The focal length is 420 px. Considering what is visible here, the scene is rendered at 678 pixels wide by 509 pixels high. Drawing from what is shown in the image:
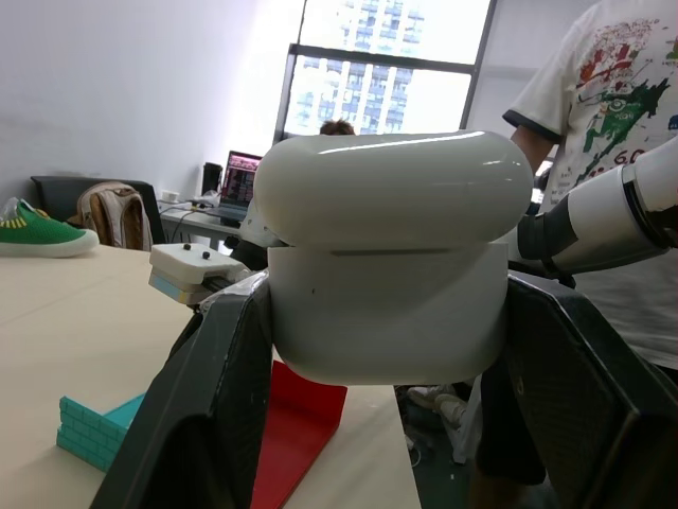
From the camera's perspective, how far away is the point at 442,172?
7.4cm

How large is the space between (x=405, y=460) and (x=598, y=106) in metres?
0.67

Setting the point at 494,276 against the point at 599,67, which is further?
the point at 599,67

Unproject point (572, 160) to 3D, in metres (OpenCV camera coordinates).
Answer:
(0.422, -0.175, 0.741)

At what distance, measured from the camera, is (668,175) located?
0.25m

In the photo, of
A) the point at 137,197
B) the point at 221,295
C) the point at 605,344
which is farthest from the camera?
the point at 137,197

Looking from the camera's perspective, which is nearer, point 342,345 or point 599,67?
point 342,345

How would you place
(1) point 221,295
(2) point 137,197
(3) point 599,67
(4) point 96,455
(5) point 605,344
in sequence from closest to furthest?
(5) point 605,344 < (1) point 221,295 < (4) point 96,455 < (3) point 599,67 < (2) point 137,197

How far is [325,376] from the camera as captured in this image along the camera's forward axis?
0.09 m

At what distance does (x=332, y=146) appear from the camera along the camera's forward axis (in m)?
0.08

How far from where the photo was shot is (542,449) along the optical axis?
2.98 inches

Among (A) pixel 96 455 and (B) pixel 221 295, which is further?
(A) pixel 96 455

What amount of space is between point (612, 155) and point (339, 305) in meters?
0.75

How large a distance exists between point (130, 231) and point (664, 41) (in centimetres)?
117.1

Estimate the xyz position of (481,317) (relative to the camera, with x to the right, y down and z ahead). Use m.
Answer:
(0.030, 0.012, 0.087)

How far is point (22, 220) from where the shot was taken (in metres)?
0.63

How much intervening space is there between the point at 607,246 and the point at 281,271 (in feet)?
0.94

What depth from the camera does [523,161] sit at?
7.8 cm

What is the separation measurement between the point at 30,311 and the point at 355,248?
0.50 m

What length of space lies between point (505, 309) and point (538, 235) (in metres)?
0.28

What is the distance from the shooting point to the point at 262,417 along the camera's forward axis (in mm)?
83

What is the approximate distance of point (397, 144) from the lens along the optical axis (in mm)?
77

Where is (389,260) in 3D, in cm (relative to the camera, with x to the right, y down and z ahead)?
(1.1, 0.0, 8.5)
